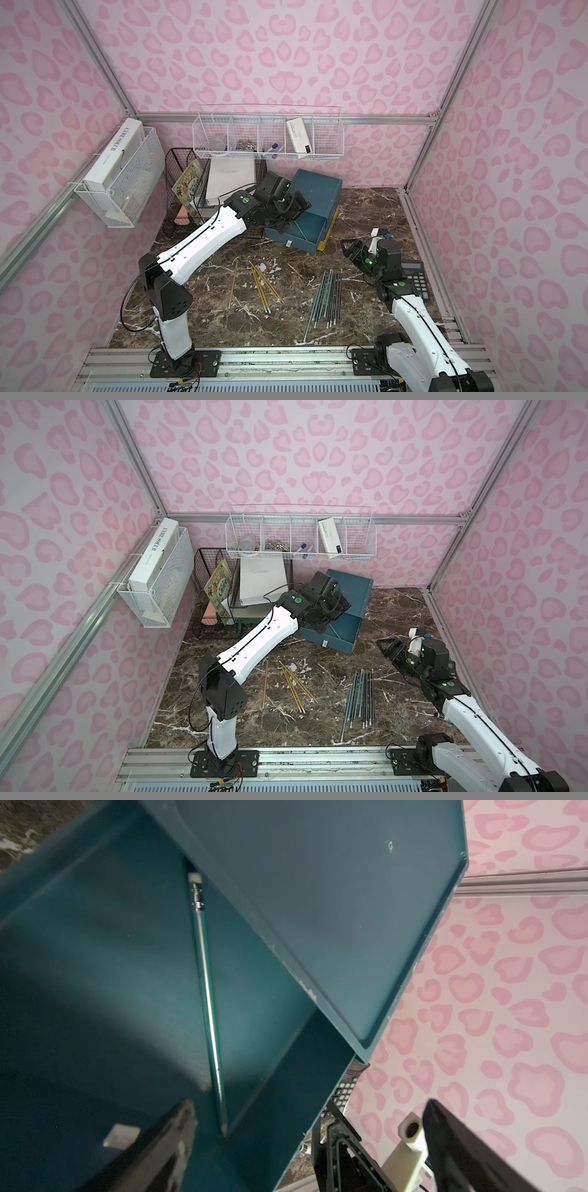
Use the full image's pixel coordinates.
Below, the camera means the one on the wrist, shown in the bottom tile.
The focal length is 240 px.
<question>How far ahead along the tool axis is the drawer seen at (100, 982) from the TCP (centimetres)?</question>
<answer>4.7 centimetres</answer>
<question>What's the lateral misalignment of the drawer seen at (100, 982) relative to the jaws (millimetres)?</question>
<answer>left by 106 millimetres</answer>
